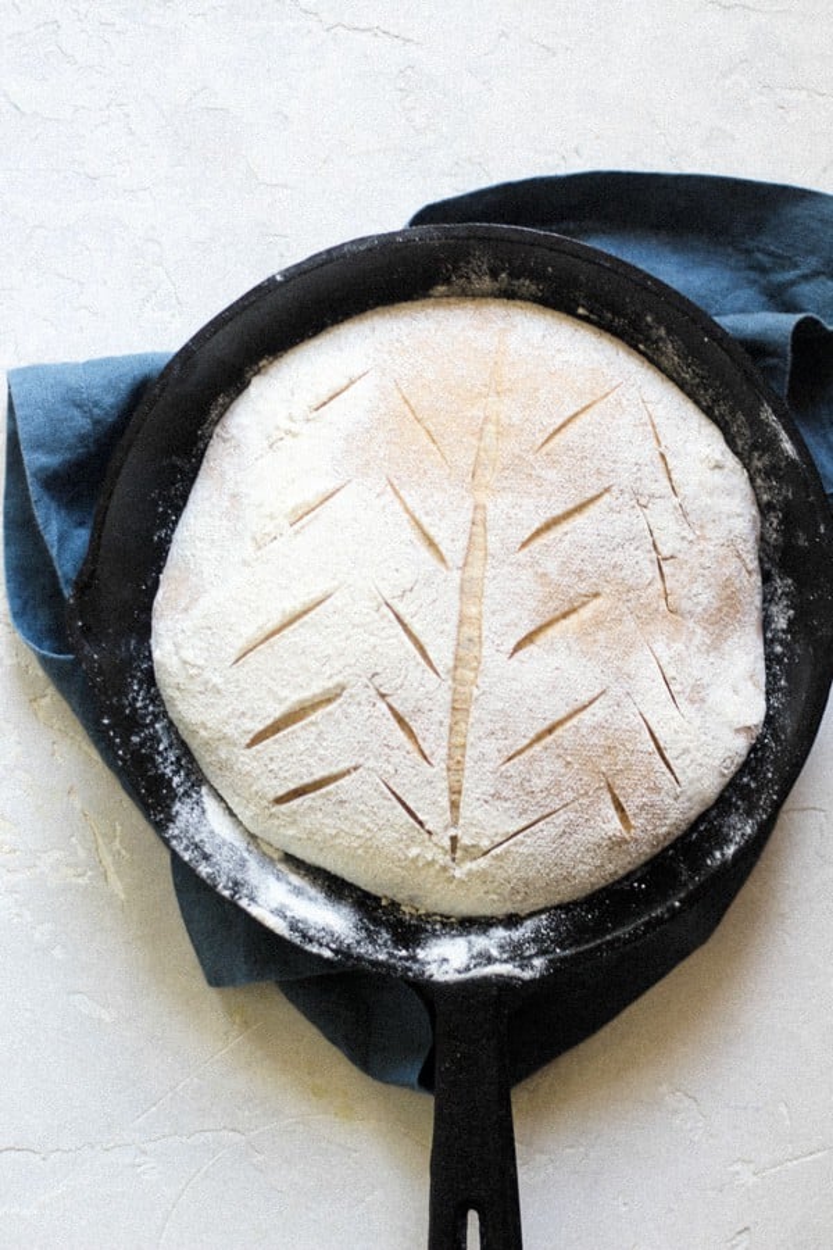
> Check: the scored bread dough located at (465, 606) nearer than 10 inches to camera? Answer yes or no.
No.
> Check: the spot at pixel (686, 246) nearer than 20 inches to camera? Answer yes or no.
No.
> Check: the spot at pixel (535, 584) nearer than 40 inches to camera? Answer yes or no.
Yes.
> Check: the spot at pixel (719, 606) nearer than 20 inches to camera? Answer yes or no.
No.
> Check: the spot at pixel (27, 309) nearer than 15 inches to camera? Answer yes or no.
No.
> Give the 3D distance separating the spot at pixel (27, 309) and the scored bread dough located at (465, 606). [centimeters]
Around 23.1 centimeters.
